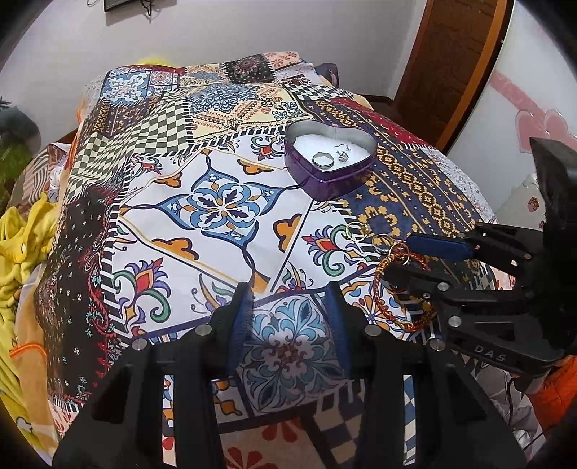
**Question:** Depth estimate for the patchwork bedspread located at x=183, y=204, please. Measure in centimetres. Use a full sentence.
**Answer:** The depth of the patchwork bedspread located at x=183, y=204 is 17.5cm.

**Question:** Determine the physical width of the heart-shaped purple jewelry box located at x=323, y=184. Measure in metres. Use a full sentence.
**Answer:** The width of the heart-shaped purple jewelry box located at x=323, y=184 is 0.086m.

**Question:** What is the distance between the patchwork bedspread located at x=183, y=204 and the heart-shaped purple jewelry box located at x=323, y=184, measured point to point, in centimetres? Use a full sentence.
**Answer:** distance from the patchwork bedspread located at x=183, y=204 to the heart-shaped purple jewelry box located at x=323, y=184 is roughly 12.3cm

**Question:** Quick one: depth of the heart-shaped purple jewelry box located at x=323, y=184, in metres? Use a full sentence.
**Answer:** The camera sees the heart-shaped purple jewelry box located at x=323, y=184 at a depth of 0.189m.

